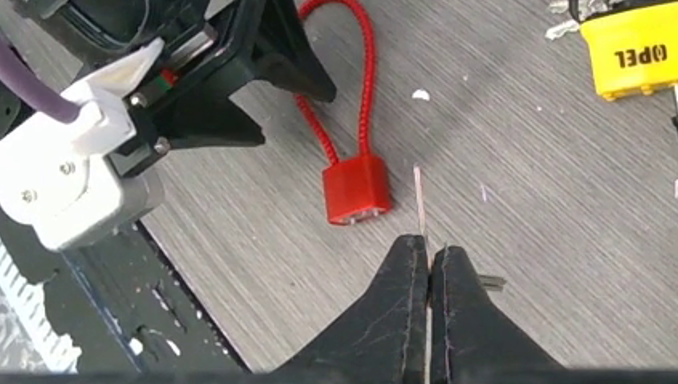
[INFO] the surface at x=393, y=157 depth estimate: 38 cm
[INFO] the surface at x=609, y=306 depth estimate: 31 cm
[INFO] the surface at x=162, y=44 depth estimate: 29 cm
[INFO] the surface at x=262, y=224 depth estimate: 43 cm
